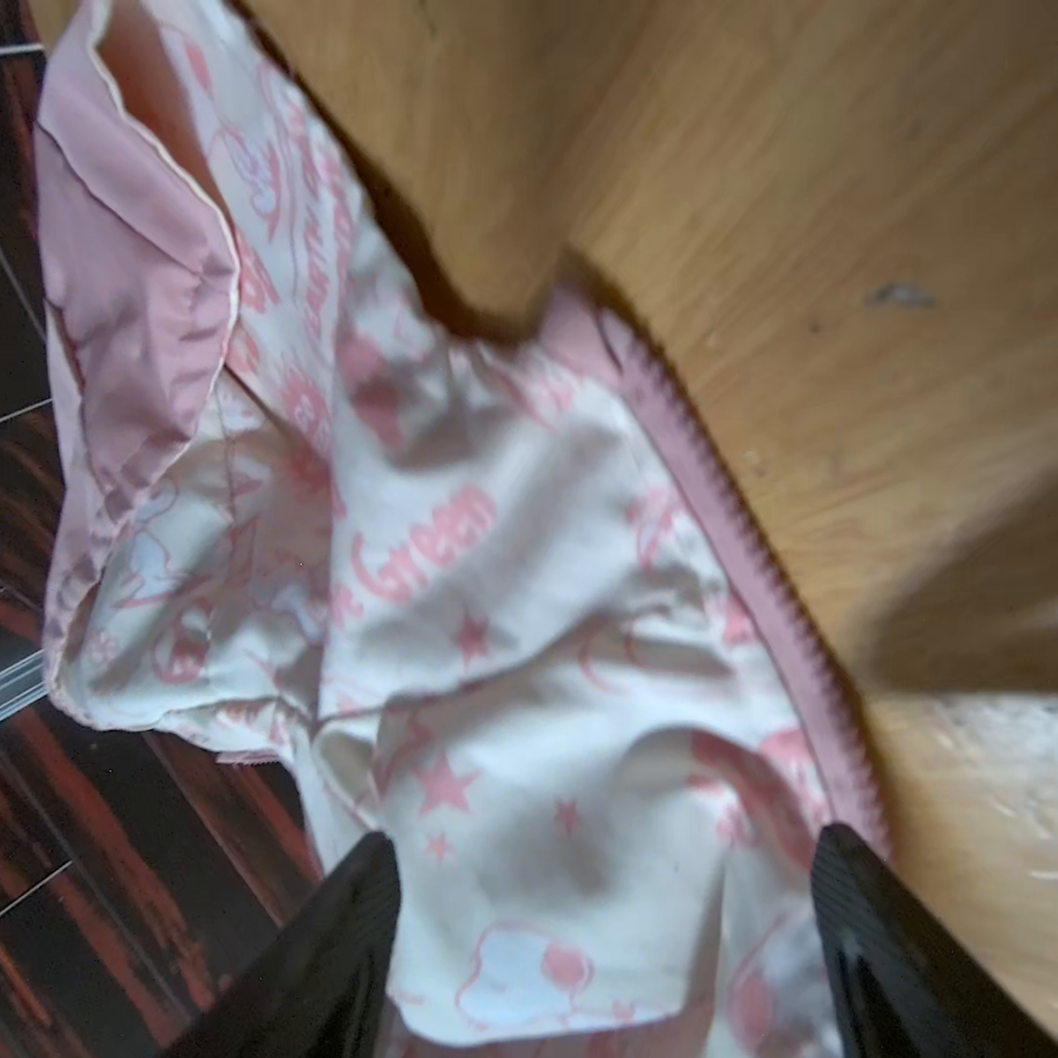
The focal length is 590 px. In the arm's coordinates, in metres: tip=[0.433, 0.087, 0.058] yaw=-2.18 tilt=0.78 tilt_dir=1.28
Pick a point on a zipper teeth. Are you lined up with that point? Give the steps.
Zipper teeth: at (814, 651)
Going straight down, the gripper lands at: (712, 716)
Offset right in the picture ~ 0.011 m
Offset up in the picture ~ 0.016 m
Picture right, in the arm's axes = (cos(yaw), sin(yaw)) = (cos(-2.18), sin(-2.18)) = (-0.572, -0.820)
Picture up, in the arm's axes = (-sin(yaw), cos(yaw)) = (0.820, -0.572)
Move = offset right * picture right + offset up * picture up = 0.011 * (-0.572, -0.820) + 0.016 * (0.820, -0.572) = (0.007, -0.018) m
Target = tip + move = (0.433, 0.087) + (0.007, -0.018) = (0.440, 0.069) m
Length of the move = sqrt(0.007**2 + (-0.018)**2) = 0.019 m
Lined up (within 0.02 m)? 0.019 < 0.02, so yes
